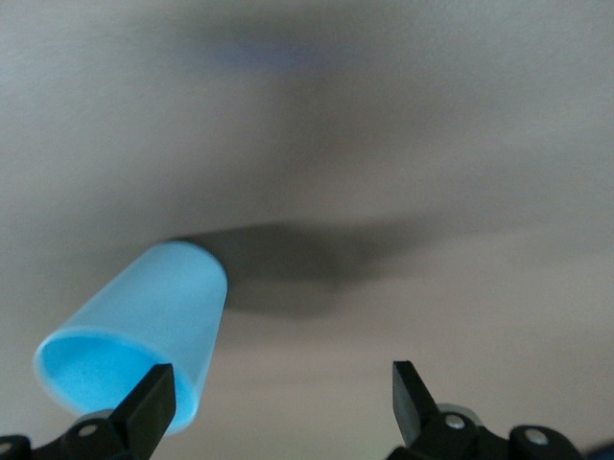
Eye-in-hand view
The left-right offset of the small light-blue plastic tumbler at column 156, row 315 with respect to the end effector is 6 cm to the left.
